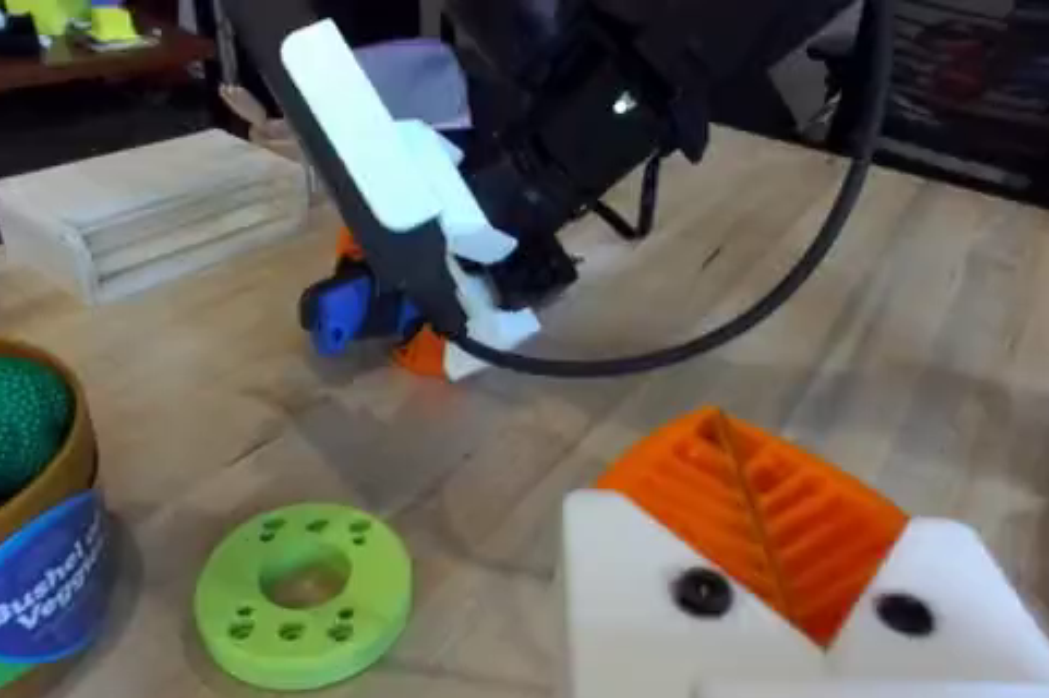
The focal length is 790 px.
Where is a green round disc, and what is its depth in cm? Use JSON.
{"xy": [302, 598], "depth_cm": 34.3}
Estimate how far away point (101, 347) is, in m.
0.491
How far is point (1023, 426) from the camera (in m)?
0.498
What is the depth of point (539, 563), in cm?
37.7
